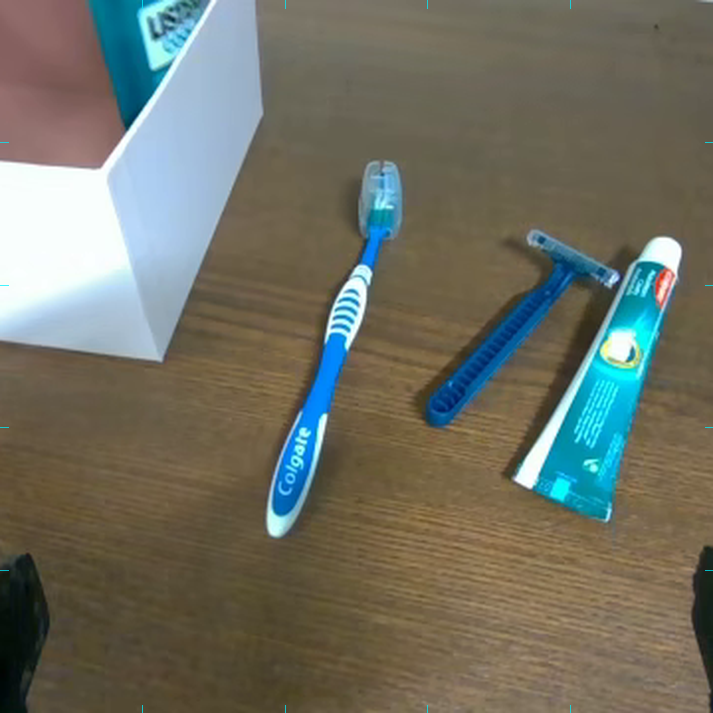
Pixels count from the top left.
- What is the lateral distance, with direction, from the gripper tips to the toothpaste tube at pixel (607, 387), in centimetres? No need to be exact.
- right 10 cm
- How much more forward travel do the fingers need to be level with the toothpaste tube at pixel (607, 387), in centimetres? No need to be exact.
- around 15 cm
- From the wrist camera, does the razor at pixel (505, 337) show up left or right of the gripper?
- right
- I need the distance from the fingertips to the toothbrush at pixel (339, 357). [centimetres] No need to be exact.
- around 17 cm
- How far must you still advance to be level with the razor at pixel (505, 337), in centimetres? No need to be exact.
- around 18 cm
